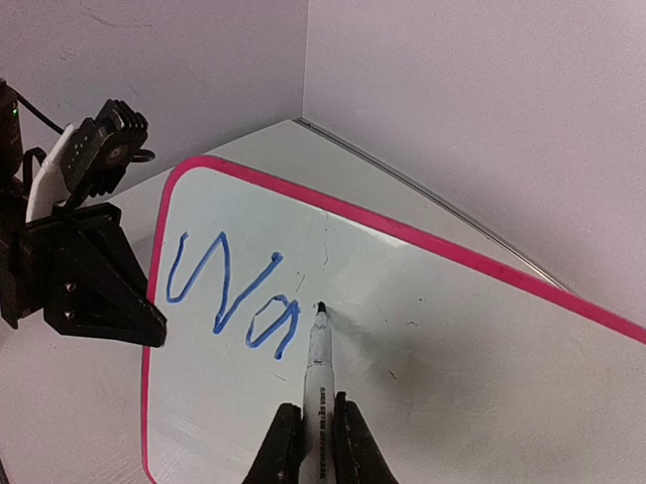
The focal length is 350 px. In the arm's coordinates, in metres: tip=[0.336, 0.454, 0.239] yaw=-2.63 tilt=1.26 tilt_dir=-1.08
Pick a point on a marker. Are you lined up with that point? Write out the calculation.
Marker: at (315, 369)
Going straight down, the gripper lands at: (323, 415)
Gap right in the image: about -0.002 m
Gap up in the image: about 0.016 m
Image right, in the arm's axes = (cos(yaw), sin(yaw)) = (cos(-2.63), sin(-2.63)) = (-0.872, -0.490)
Image up, in the arm's axes = (-sin(yaw), cos(yaw)) = (0.490, -0.872)
Move = gap right * image right + gap up * image up = -0.002 * (-0.872, -0.490) + 0.016 * (0.490, -0.872) = (0.010, -0.013) m
New position = tip + move = (0.336, 0.454) + (0.010, -0.013) = (0.346, 0.441) m
Length of the move = sqrt(0.010^2 + (-0.013)^2) = 0.016 m
Lined up (within 0.02 m)? 0.016 < 0.02, so yes
